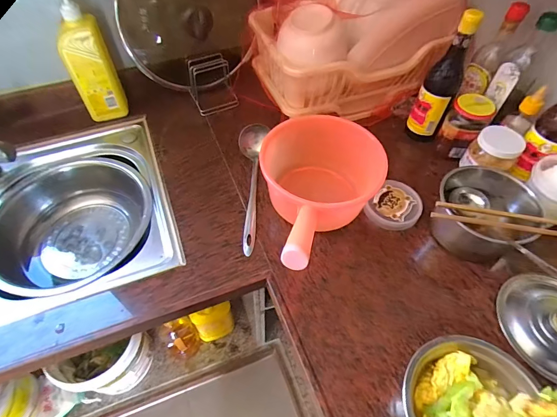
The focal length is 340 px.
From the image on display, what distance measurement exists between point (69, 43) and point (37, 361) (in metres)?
0.536

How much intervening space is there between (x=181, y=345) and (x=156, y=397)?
25.3 cm

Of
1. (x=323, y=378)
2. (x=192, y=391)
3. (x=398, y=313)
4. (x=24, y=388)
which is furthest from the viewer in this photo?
(x=192, y=391)

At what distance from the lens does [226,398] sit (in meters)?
1.278

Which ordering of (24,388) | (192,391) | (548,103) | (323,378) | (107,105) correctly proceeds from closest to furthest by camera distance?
1. (323,378)
2. (548,103)
3. (107,105)
4. (24,388)
5. (192,391)

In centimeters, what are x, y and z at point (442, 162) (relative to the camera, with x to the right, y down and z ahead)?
(34.3, -9.7, 73.7)

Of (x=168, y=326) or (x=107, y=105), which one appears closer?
(x=107, y=105)

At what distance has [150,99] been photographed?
0.812 meters

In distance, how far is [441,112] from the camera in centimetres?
70.6

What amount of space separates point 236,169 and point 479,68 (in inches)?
20.58

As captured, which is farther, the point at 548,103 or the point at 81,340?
the point at 548,103

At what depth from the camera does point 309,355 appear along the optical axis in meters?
0.499

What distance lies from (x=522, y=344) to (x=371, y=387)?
0.253 m

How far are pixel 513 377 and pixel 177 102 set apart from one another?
86.1 cm

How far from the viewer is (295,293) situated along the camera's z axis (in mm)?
548

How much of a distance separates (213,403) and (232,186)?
991 millimetres

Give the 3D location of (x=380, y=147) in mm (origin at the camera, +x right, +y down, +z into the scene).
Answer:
(174, -105, 593)

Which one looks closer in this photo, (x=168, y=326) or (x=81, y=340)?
(x=81, y=340)

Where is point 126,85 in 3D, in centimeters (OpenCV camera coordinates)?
(-36.2, -29.3, 78.5)

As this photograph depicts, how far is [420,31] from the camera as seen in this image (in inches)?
27.34

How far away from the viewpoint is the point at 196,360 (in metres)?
1.172

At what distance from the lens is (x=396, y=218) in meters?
0.625

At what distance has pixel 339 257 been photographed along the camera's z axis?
0.593 meters
